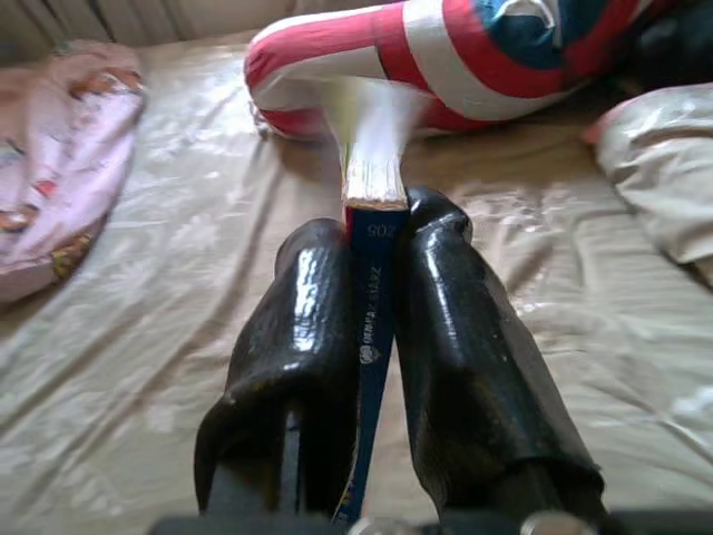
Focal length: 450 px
Input: Guess how far the surface at [655, 90] is from the lens. In metres, please.
Output: 0.650
Input: Between the surface at [270, 241] and the surface at [169, 203], how much farther out is the latter (metres)?
Output: 0.102
Input: From the camera, how far is the surface at [30, 337] (metres)?
Output: 0.564
Input: How much distance separates the camera from the surface at [516, 77] (metres)?
Output: 0.651
Input: The surface at [55, 97] and the surface at [270, 241]: distance (metres)?
Output: 0.746
Input: Using depth, how far is the surface at [169, 203] from the surface at [516, 77] (metres)?
Output: 0.581
